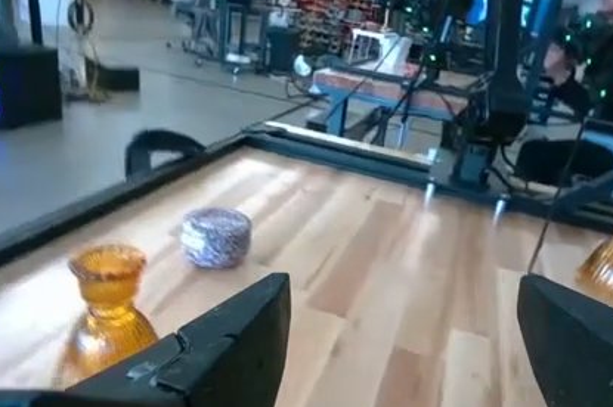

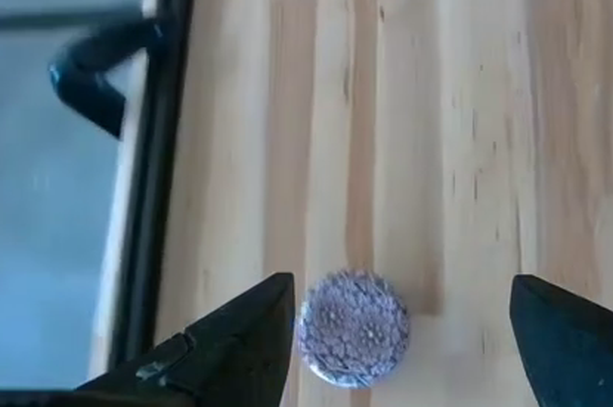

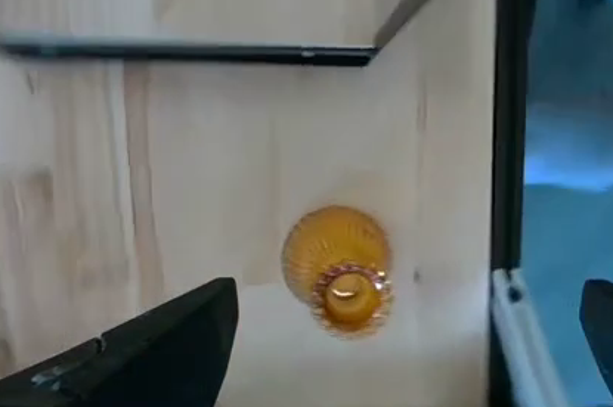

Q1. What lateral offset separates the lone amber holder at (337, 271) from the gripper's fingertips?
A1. left by 2.5 cm

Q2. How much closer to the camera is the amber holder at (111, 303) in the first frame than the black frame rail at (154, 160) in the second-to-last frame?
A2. 5.9 cm

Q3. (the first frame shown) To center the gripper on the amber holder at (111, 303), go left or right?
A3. left

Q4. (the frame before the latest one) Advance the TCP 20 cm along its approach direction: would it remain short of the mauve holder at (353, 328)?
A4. nope

